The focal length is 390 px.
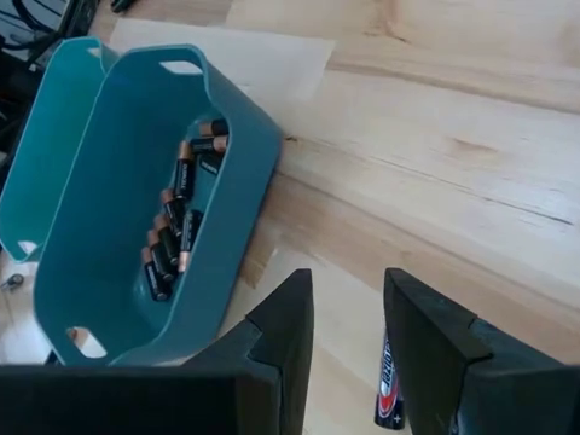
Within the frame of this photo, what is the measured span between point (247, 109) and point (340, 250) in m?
0.10

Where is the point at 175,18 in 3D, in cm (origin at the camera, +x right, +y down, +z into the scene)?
(-12.4, -21.7, 43.5)

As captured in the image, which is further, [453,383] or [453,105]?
[453,105]

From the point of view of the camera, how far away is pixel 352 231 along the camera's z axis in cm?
22.2

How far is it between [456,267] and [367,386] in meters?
0.07

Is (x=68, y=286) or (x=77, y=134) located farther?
(x=77, y=134)

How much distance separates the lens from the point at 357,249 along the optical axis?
217 millimetres

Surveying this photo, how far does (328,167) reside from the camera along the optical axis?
244 millimetres

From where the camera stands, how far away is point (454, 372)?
61 mm

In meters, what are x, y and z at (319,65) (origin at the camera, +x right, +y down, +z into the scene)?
(0.021, -0.104, 0.271)

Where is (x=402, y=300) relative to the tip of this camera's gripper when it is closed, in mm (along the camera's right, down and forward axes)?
(9, -2, -24)

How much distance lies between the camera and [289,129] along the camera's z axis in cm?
27.6

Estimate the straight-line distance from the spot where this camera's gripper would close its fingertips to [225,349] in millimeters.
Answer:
51

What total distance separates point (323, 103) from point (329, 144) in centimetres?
3.2

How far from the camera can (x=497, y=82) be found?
0.19 metres

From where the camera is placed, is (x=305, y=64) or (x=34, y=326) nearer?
(x=305, y=64)

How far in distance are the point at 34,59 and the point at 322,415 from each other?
2.246 ft

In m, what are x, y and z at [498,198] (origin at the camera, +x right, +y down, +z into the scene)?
(0.095, -0.008, 0.174)

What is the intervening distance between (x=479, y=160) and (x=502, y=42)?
2.40 inches

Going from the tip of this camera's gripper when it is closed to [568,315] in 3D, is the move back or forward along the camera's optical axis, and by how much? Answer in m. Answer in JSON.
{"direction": "forward", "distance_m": 0.038}

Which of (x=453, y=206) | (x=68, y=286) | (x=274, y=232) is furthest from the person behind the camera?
(x=68, y=286)

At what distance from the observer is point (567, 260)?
5.95 inches

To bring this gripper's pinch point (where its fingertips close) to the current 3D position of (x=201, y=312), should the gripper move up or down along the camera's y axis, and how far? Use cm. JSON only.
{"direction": "down", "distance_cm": 3.9}

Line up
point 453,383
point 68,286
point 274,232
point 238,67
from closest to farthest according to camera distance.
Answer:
point 453,383, point 274,232, point 68,286, point 238,67

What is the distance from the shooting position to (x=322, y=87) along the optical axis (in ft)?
0.87

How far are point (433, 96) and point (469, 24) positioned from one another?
0.04 metres

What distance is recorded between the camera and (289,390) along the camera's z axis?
68 mm
